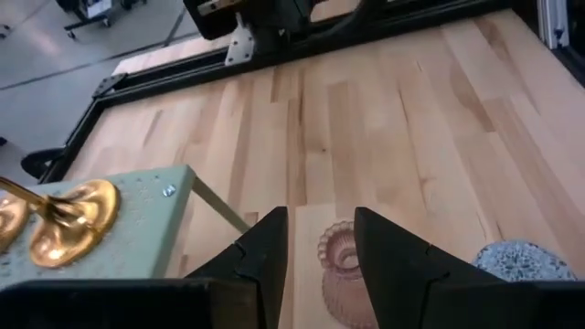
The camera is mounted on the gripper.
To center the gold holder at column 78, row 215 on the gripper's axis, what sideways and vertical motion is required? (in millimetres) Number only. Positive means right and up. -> [-155, -41]
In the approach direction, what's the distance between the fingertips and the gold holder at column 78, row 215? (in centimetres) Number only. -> 7.5
